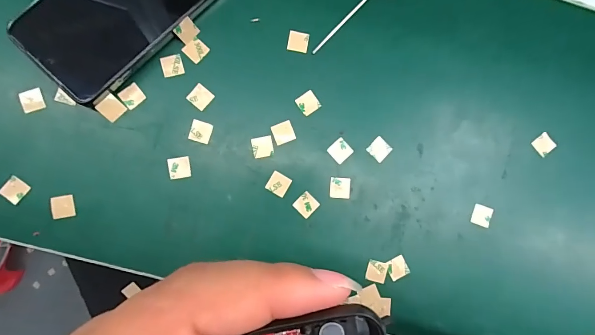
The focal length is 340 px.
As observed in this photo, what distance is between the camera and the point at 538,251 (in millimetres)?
276

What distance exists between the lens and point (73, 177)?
247 mm

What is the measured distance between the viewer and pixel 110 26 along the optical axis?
24.4 cm

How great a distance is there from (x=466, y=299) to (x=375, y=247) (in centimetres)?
8.2

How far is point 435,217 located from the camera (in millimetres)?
267

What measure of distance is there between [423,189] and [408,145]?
1.45 inches

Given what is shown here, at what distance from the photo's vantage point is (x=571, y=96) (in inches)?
11.15

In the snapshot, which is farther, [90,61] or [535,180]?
[535,180]

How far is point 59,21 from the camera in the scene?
9.38 inches

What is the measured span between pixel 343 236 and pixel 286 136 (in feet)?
0.290

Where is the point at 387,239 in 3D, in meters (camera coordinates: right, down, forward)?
(0.070, 0.055, 0.264)

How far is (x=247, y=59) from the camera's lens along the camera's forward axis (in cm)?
26.2

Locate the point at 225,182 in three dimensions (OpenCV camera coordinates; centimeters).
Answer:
(-5.4, 1.1, 25.6)

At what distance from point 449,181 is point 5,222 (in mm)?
327

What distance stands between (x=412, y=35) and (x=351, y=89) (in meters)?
0.067

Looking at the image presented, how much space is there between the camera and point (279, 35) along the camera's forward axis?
0.871ft

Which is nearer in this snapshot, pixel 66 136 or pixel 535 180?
pixel 66 136

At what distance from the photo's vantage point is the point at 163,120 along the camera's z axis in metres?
0.254

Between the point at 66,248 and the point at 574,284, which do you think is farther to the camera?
the point at 574,284

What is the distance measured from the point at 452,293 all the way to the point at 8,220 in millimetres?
330

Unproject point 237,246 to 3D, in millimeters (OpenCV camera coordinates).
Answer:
(-44, 58, 251)
